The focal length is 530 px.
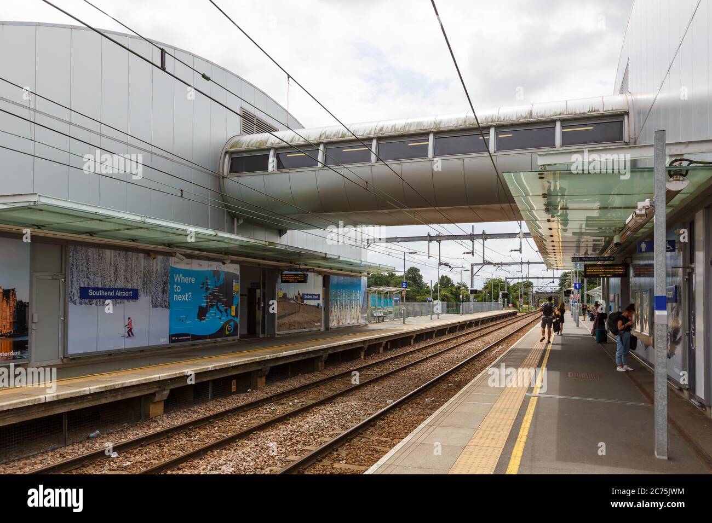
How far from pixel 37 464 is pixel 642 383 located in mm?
11617

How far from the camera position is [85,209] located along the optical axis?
9773 millimetres

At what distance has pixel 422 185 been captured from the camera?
16734 millimetres

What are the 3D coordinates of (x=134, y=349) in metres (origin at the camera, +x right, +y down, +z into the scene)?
(-5.83, 2.33, 13.92)

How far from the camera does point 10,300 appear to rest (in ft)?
35.4

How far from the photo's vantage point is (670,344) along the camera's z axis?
10.6 meters

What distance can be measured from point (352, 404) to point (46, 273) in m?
7.41

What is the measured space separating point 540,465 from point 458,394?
4676mm

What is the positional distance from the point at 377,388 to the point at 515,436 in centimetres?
681

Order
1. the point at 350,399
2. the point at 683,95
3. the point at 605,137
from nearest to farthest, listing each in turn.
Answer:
the point at 683,95, the point at 350,399, the point at 605,137

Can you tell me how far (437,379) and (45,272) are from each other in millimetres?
10000

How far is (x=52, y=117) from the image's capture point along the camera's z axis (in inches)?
507

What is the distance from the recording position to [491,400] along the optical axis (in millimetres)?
10031

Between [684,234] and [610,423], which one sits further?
[684,234]

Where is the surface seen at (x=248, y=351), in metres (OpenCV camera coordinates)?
(-3.11, 2.60, 15.26)

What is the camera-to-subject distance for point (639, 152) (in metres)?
7.07

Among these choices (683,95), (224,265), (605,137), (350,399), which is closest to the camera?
(683,95)

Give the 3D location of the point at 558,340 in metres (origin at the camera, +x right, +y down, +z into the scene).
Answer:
(9.24, 3.58, 24.08)

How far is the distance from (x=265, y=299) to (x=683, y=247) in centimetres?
1554

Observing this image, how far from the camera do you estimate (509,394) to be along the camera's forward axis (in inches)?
415

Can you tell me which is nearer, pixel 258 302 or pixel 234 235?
pixel 234 235

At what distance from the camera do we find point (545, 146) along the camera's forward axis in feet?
49.9
